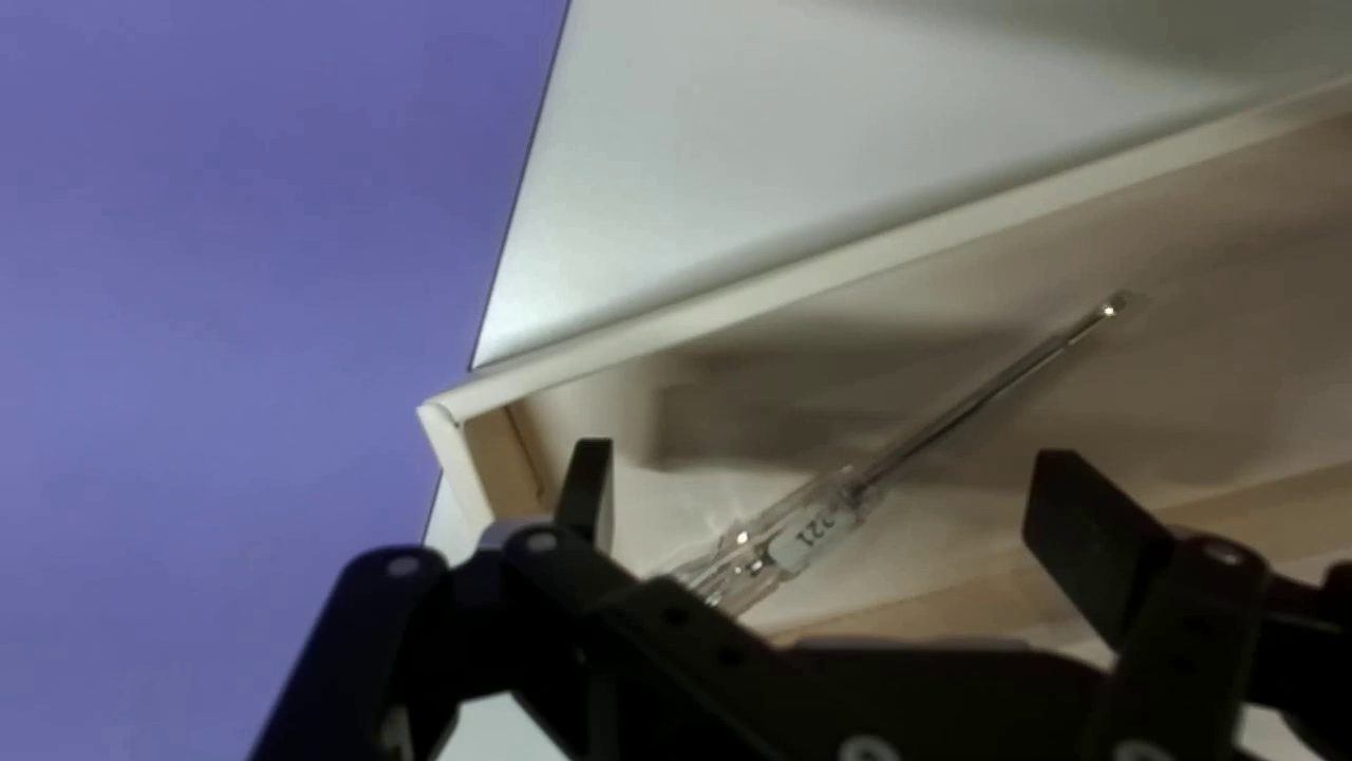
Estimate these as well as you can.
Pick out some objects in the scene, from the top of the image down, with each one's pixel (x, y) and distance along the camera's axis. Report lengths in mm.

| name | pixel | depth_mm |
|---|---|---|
| purple sheet | [242, 242] | 178 |
| white box | [1230, 370] | 168 |
| clear screwdriver | [752, 558] | 182 |

